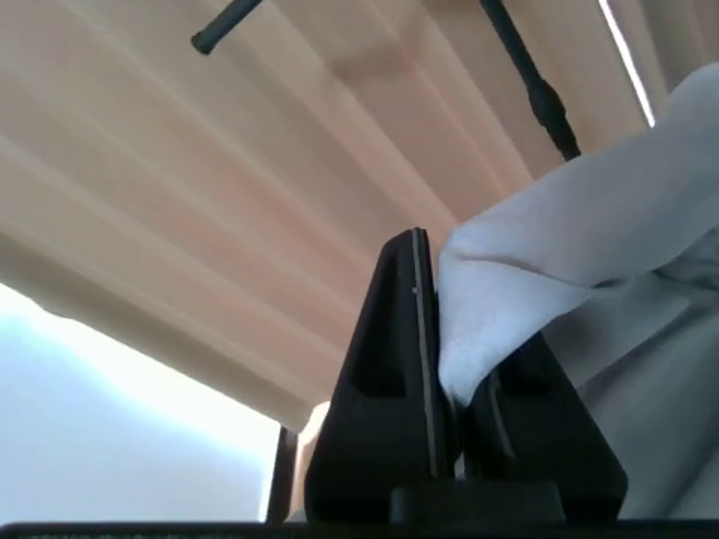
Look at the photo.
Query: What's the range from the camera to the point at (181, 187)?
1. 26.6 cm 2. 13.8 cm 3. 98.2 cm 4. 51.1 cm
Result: 3
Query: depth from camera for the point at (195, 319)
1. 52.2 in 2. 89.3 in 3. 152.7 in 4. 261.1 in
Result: 1
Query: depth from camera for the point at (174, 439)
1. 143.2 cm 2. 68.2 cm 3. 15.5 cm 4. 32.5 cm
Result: 1
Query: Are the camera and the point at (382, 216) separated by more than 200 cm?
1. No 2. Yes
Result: 1
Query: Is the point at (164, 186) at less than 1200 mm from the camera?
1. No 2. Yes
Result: 2
